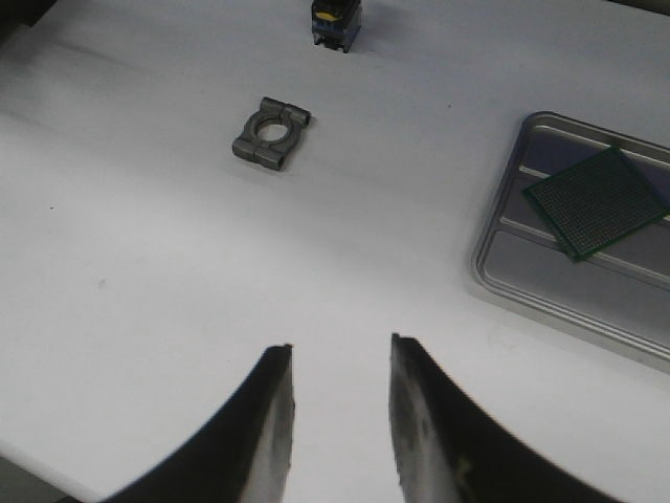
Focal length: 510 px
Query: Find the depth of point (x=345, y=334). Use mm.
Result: About 319mm from the camera.
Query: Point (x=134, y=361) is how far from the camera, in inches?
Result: 12.5in.
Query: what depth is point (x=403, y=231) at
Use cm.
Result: The depth is 34.8cm.
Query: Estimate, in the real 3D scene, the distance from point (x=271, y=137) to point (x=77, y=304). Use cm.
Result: It comes to 17.4cm.
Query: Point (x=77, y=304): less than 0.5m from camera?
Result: yes
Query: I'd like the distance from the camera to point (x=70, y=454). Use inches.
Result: 11.7in.
